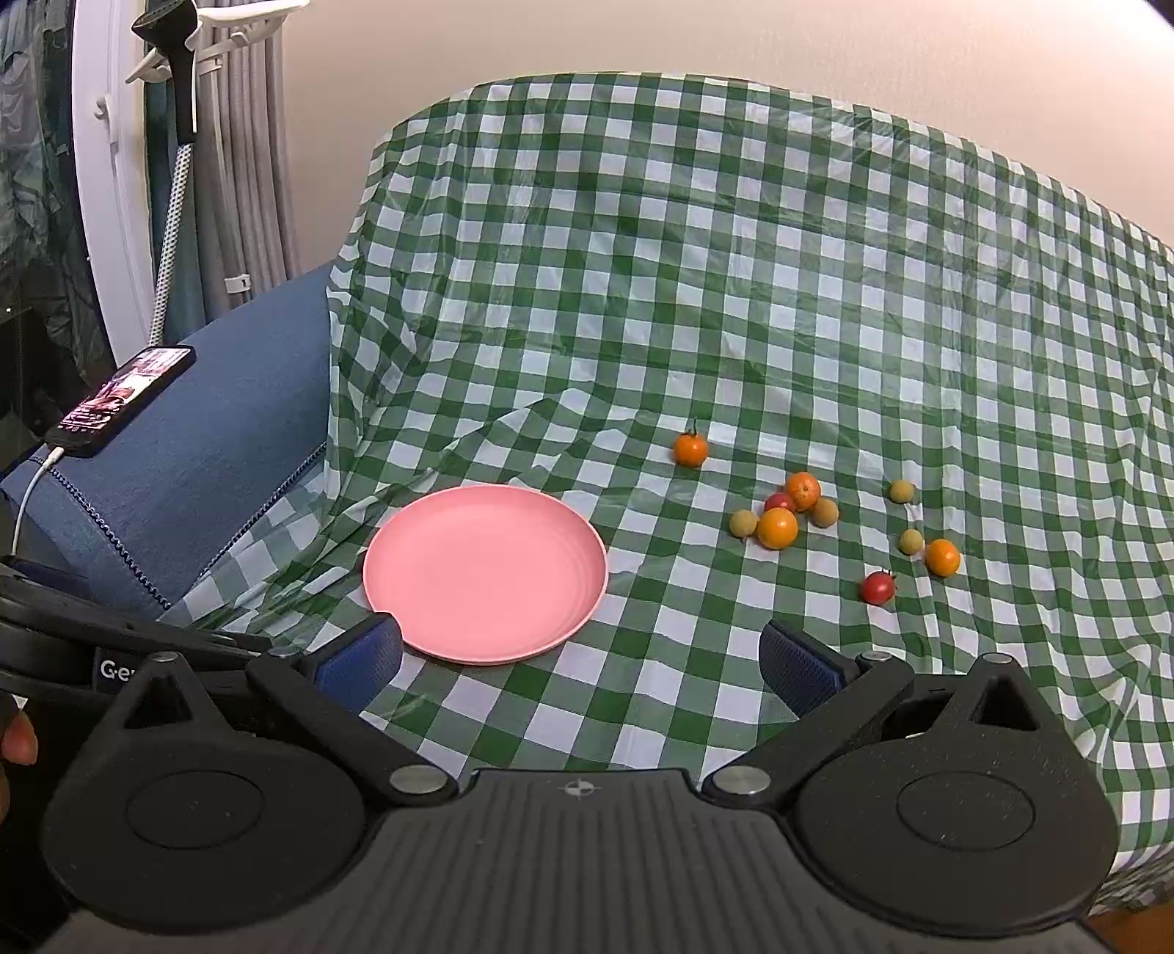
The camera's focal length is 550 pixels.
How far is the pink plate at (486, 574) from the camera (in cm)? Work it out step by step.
Physical size ≈ 19.6 cm
Opposite edges: (363, 574), (607, 574)
Size in the image = 607 − 363 = 244 px
Distance from the camera = focal length × physical size ÷ size in the image = 550 × 19.6 ÷ 244 = 44.2 cm
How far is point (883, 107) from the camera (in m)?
0.595
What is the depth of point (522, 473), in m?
0.564
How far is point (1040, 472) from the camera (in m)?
0.511
